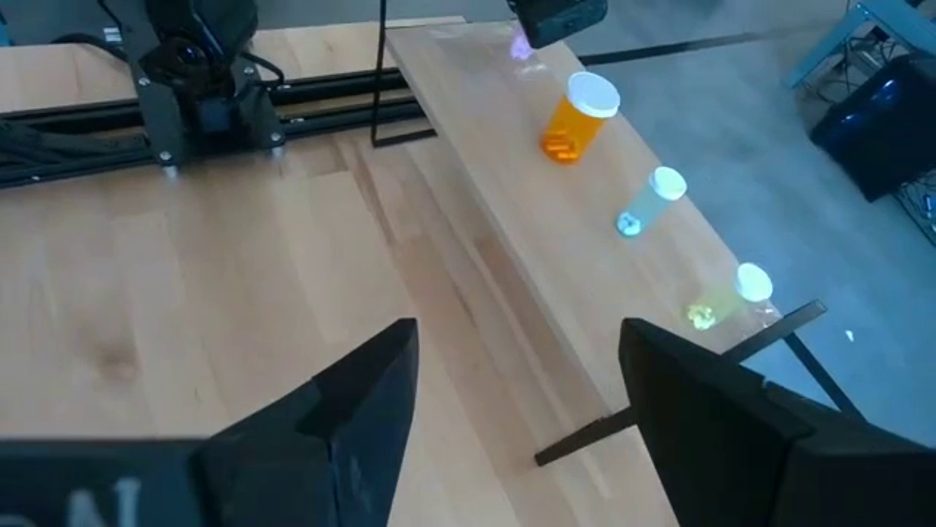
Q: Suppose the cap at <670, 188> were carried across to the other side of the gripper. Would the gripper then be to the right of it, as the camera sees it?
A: Yes.
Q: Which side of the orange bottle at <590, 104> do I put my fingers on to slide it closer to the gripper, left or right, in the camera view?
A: Right.
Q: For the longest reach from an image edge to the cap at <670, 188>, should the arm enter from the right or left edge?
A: Left.
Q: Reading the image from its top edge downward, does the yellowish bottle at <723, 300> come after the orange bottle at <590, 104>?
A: Yes.
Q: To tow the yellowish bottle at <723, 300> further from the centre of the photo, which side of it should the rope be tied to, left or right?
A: Right.
